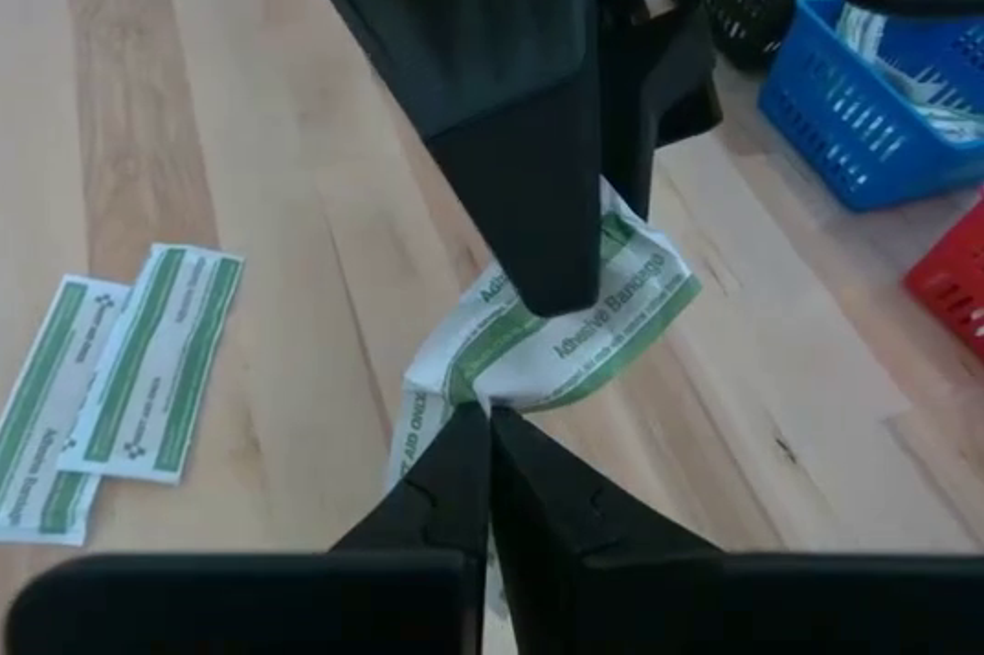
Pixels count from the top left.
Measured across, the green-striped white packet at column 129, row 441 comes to 1.4 inches.
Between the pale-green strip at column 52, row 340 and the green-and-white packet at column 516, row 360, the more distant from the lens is the pale-green strip.
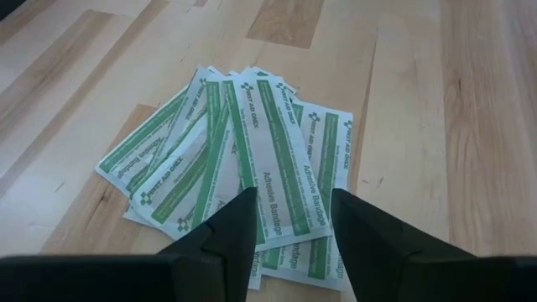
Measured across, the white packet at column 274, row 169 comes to 1.4 inches.
